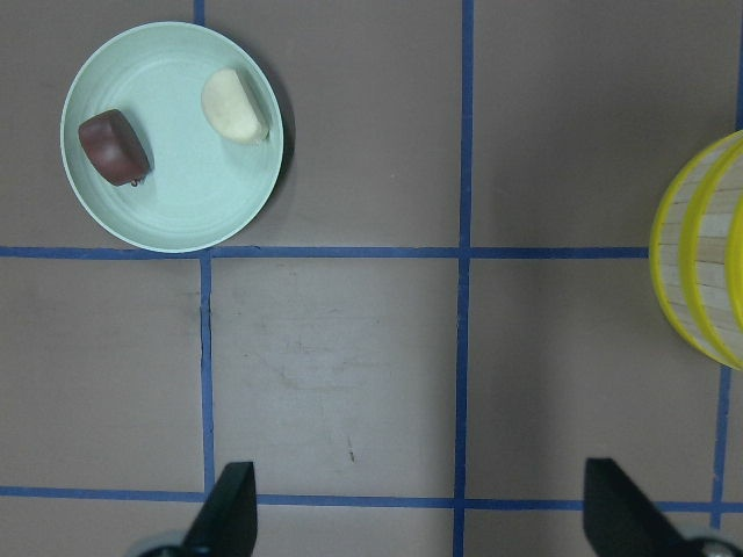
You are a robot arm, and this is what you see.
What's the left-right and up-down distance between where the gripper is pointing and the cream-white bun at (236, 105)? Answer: Left by 128 mm, then up by 173 mm
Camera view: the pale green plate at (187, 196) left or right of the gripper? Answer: Left
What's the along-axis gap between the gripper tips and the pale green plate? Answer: Around 347 mm
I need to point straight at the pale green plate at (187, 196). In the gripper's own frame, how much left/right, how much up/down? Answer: Left by 185 mm, then up by 99 mm
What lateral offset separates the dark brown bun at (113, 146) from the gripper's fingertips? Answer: Left by 235 mm
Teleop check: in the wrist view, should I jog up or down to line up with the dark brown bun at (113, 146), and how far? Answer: Up by 139 mm
